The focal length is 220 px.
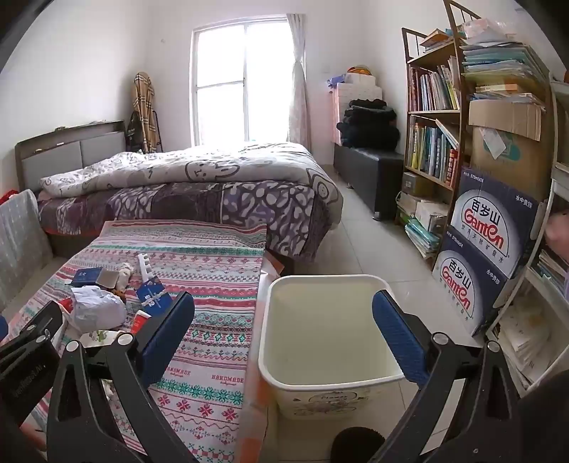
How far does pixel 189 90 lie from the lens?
2173 millimetres

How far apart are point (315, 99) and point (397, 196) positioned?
1703mm

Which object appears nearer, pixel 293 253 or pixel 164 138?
pixel 293 253

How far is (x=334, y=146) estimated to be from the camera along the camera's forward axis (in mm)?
2415

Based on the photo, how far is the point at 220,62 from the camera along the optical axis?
206.3cm

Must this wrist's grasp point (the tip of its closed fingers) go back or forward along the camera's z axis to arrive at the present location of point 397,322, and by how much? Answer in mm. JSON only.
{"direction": "back", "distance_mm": 48}

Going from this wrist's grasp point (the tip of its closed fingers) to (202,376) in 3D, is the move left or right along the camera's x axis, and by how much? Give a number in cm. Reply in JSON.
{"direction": "left", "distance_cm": 10.5}

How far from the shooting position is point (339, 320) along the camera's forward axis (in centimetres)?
44.3

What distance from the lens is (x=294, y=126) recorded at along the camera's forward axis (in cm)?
225.0

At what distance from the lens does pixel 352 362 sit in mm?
430

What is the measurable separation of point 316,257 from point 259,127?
2.122 meters

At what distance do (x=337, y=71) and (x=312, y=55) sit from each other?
13.57 inches

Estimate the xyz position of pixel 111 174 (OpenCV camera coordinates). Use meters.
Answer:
(-0.814, -0.276, 0.766)

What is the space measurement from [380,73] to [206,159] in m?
2.019

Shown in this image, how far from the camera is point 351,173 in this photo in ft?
5.616

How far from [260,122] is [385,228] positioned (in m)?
2.035

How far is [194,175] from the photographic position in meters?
0.704

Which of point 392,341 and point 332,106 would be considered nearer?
point 392,341

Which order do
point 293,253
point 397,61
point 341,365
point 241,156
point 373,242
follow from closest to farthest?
1. point 341,365
2. point 293,253
3. point 241,156
4. point 373,242
5. point 397,61

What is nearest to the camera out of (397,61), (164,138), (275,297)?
(275,297)

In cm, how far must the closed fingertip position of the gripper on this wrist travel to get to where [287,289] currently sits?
28.2

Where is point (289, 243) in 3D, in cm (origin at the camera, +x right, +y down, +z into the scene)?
(1.3, 2.7, 59.8)

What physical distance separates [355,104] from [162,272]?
193.5 cm

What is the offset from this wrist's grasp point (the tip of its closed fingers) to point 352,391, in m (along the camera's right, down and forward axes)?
(0.090, 0.175, 0.097)

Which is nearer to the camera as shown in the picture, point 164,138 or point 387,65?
point 387,65

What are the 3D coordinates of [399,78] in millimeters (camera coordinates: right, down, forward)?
(948, -1267, 1287)

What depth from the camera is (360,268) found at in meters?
0.860
